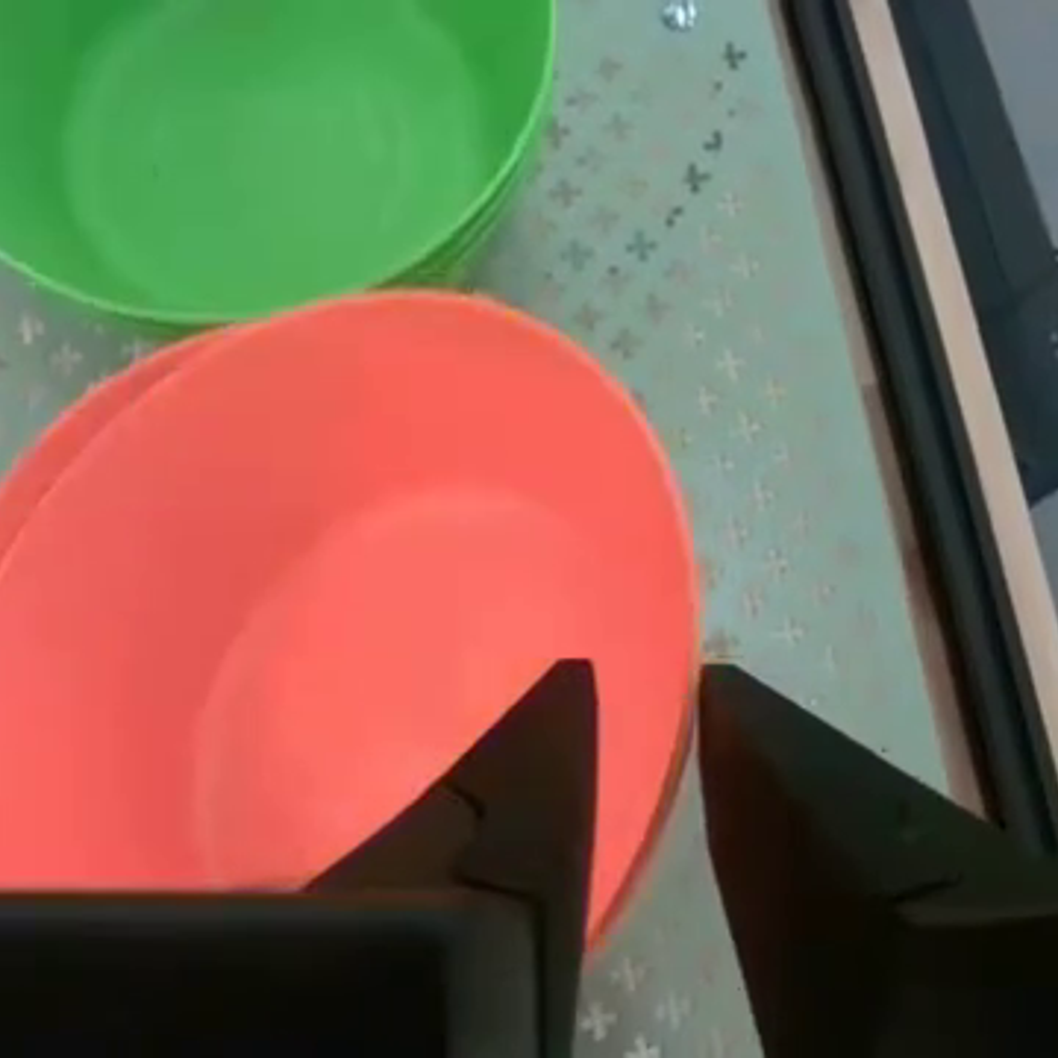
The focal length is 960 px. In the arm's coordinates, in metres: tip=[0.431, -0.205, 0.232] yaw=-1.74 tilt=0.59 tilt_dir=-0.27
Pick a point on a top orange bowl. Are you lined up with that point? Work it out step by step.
Top orange bowl: pixel (318, 650)
Going straight down, the gripper lands at: (539, 740)
Offset right in the picture ≈ -0.048 m
Offset up in the picture ≈ 0.011 m
Picture right, in the arm's axes = (cos(yaw), sin(yaw)) = (cos(-1.74), sin(-1.74)) = (-0.168, -0.986)
Picture up, in the arm's axes = (-sin(yaw), cos(yaw)) = (0.986, -0.168)
Move = offset right × picture right + offset up × picture up = -0.048 × (-0.168, -0.986) + 0.011 × (0.986, -0.168) = (0.019, 0.045) m
New position = tip + move = (0.431, -0.205) + (0.019, 0.045) = (0.450, -0.160) m
Length of the move = √(0.019² + 0.045²) = 0.049 m
Lined up (within 0.02 m)? 0.049 ≥ 0.02, so no
